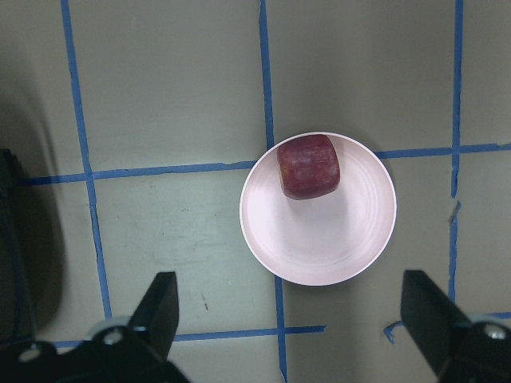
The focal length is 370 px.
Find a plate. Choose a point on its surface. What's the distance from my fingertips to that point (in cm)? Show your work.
Where the fingertips would meet: pixel (288, 280), depth ≈ 15.9 cm
Plate: pixel (320, 241), depth ≈ 49.8 cm
Forward = object depth - fingertip depth = 49.8 - 15.9 = 33.9 cm
Right of the fingertips ≈ 6.7 cm
Down from the fingertips ≈ 3.0 cm
Distance = √(forward² + right² + down²) = √(33.9² + 6.7² + 3.0²) = 34.7 cm
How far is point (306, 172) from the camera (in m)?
0.404
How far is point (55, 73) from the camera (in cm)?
46.4
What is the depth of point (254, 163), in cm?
48.4
